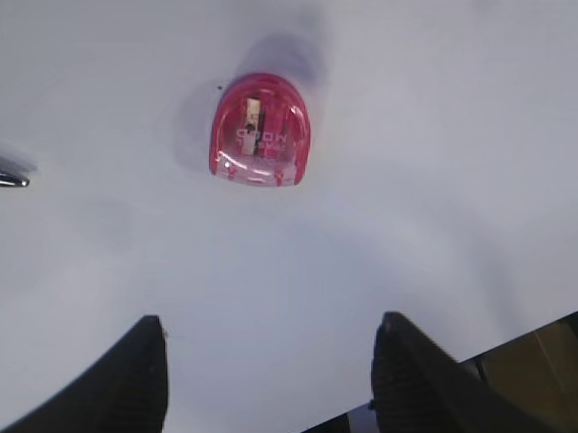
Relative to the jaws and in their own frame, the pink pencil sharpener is 0.0 cm to the left, 3.2 cm up and 7.6 cm forward.
